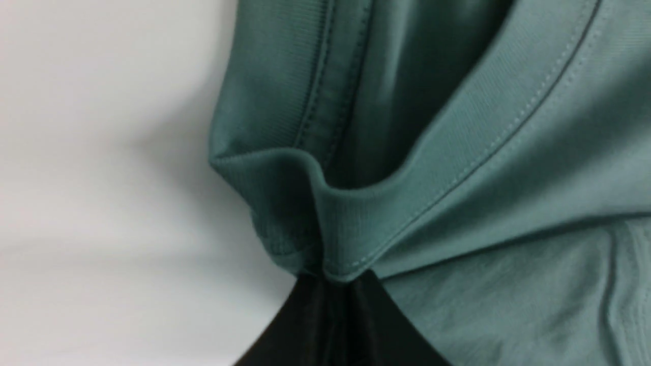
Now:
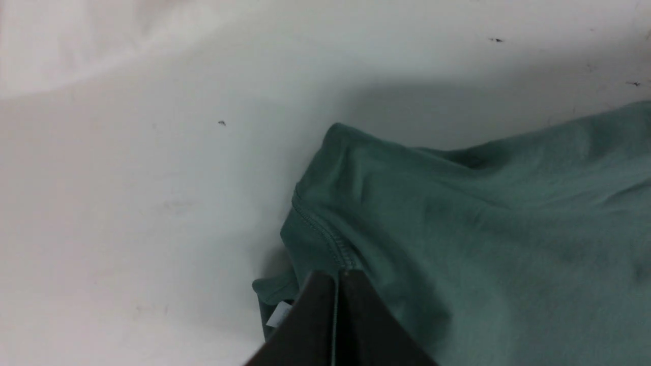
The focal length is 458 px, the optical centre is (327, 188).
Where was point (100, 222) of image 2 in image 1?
out of view
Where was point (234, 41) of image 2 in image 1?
out of view
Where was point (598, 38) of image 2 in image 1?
out of view
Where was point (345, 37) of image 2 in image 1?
out of view
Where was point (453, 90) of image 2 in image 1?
out of view
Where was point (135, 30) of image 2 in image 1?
out of view
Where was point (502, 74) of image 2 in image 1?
out of view
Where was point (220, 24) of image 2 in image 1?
out of view
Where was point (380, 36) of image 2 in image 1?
out of view
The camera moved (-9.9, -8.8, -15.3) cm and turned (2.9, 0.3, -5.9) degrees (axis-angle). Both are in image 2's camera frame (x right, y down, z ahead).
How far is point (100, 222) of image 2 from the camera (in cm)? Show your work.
Match in image 1: out of view, so can't triangulate
Depth ≈ 23.6 cm
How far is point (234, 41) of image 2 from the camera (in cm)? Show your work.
Match in image 1: out of view, so can't triangulate
Depth ≈ 22.2 cm
